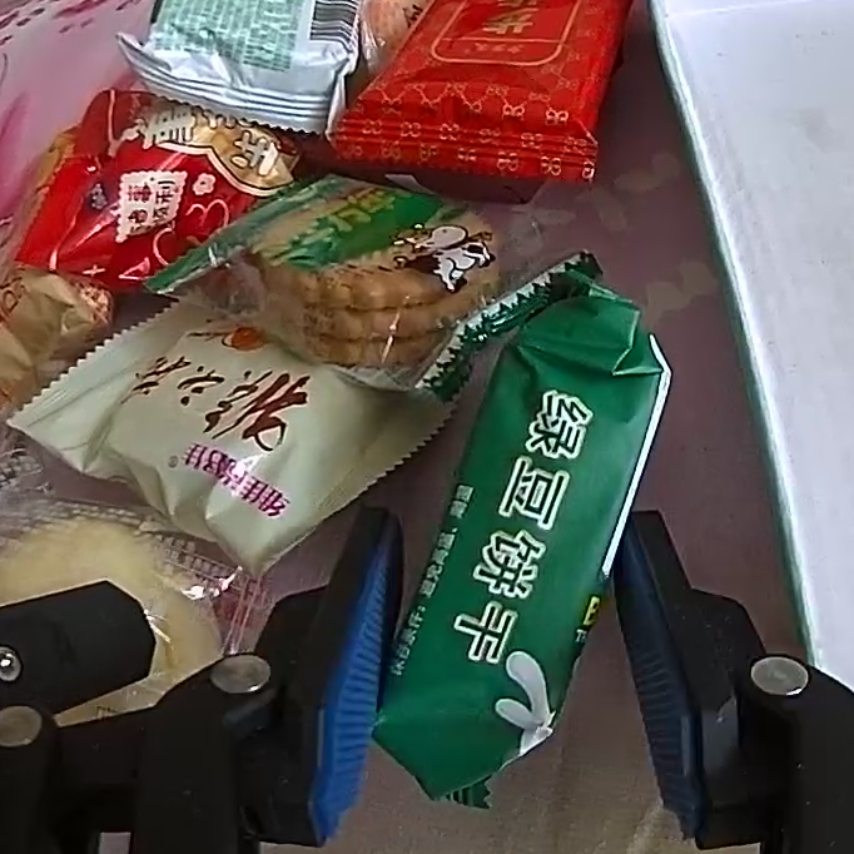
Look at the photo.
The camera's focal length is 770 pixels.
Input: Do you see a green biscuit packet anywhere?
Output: yes
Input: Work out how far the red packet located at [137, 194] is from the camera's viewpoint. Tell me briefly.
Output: Measured from the camera, the red packet located at [137, 194] is 16.5 cm away.
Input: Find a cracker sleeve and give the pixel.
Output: [360, 283]
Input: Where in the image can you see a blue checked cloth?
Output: No blue checked cloth in view, so I can't say.
